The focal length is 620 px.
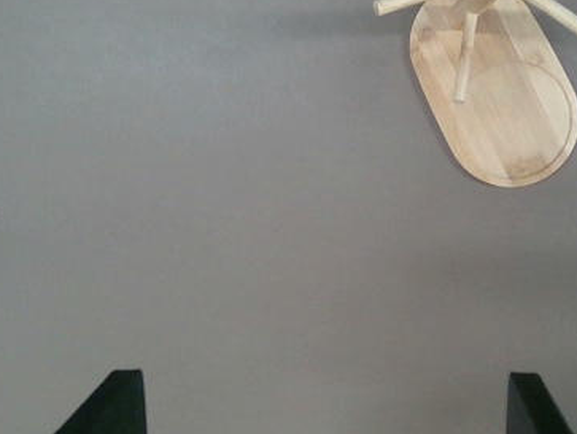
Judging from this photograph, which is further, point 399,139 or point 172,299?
point 172,299

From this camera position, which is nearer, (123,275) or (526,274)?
(526,274)

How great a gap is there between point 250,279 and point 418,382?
0.216 m

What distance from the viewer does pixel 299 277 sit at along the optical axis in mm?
674

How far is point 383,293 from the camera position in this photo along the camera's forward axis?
2.177 feet

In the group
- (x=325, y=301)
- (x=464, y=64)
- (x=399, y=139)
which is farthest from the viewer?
(x=325, y=301)

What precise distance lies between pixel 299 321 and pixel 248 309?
0.187 feet

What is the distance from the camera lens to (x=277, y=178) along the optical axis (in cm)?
65.9

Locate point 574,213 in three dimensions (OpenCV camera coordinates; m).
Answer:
(0.301, -0.002, 0.619)

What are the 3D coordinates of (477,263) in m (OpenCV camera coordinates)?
(0.202, 0.049, 0.643)

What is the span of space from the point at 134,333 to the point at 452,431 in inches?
14.46

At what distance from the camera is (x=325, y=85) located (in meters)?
0.635

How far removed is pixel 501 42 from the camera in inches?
23.25

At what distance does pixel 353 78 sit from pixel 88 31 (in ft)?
0.927

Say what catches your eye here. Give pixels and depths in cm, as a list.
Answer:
- rack [495,43]: 59.2 cm

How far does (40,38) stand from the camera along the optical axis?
2.197 ft

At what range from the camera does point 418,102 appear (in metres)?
0.623

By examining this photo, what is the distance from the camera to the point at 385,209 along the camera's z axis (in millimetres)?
648
